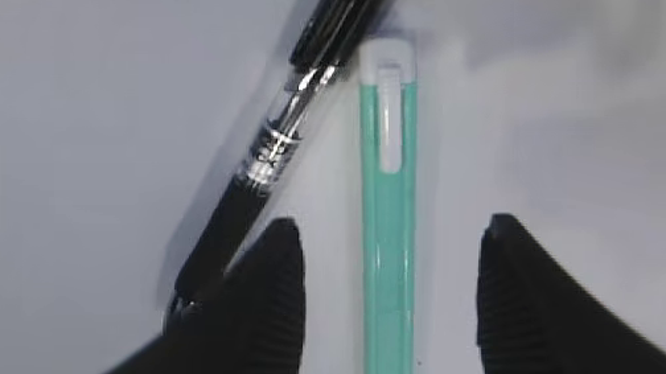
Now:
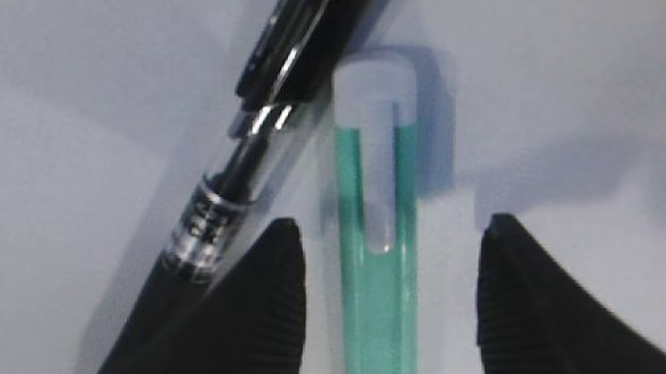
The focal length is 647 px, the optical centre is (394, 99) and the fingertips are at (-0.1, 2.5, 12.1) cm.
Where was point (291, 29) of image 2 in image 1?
[330, 15]
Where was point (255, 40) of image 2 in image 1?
[306, 20]
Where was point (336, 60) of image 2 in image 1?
[361, 36]
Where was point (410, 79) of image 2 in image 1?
[413, 51]
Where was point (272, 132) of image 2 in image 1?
[317, 87]
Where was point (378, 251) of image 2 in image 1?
[389, 172]
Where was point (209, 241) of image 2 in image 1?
[270, 165]
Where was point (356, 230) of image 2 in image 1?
[374, 155]
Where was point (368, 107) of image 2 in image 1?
[383, 72]
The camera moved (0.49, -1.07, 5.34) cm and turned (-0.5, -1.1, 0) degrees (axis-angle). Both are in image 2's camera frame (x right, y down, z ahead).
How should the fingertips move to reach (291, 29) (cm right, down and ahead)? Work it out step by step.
Same point in image 1: (330, 15)
Lens distortion: small
Corrected for the turn = (330, 15) rotated by (0.5, 1.1, 0) degrees = (342, 9)
Disparity in x = 342 - 291 = 51 px
Pixels from centre = 342 - 394 = -52 px
Depth = (focal length × move right - pixels from centre × move ahead) / disparity = (647 × 0.49 - (-52) × 5.34) / 51 = (317.03 - (-277.68)) / 51 = 594.71 / 51 = 11.7 cm
Right of the camera = (x - centre x) × depth / focal length = (291 - 394) × 11.7 / 647 = -1.9 cm
Down from the camera = (y - centre y) × depth / focal length = (29 - 99) × 11.7 / 647 = -1.3 cm
Offset = (right, down, depth) - fingertips = (-1.9, -1.3, 11.7) - (-0.1, 2.5, 12.1) = (-1.8, -3.8, -0.4) cm
Between the fingers? no
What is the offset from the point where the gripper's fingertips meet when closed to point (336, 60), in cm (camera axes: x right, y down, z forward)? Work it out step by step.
Same point in image 1: (361, 36)
Lens distortion: small
Corrected for the turn = (361, 36) rotated by (0.5, 1.1, 0) degrees = (373, 30)
Disparity in x = 373 - 336 = 37 px
Pixels from centre = 373 - 394 = -21 px
Depth = (focal length × move right - pixels from centre × move ahead) / disparity = (647 × 0.49 - (-21) × 5.34) / 37 = (317.03 - (-112.14)) / 37 = 429.17 / 37 = 11.6 cm
Right of the camera = (x - centre x) × depth / focal length = (336 - 394) × 11.6 / 647 = -1.0 cm
Down from the camera = (y - centre y) × depth / focal length = (60 - 99) × 11.6 / 647 = -0.7 cm
Offset = (right, down, depth) - fingertips = (-1.0, -0.7, 11.6) - (-0.1, 2.5, 12.1) = (-0.9, -3.2, -0.5) cm
Between the fingers? no
